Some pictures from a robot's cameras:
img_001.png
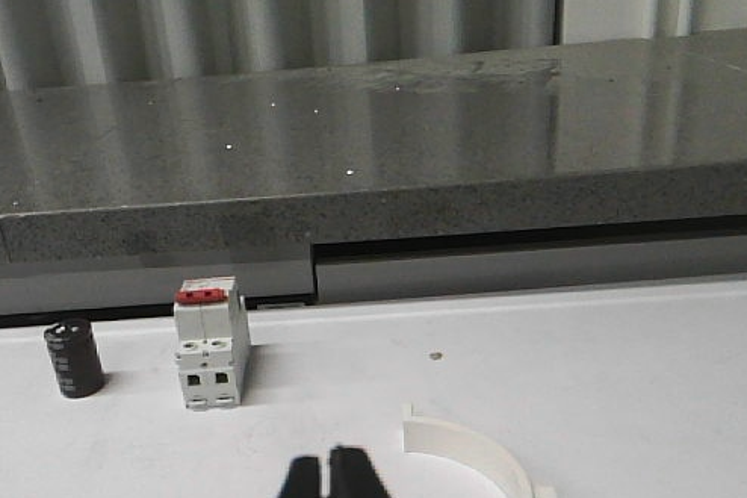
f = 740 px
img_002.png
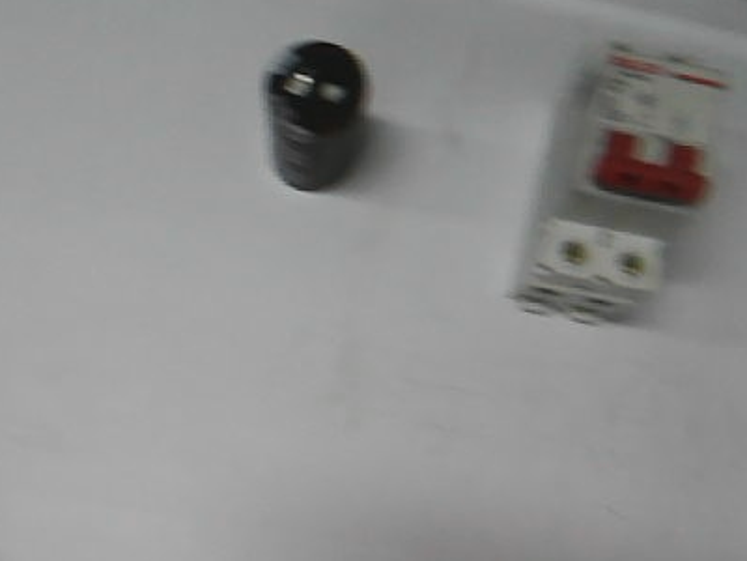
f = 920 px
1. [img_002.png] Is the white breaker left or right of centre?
right
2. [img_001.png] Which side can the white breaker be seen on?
left
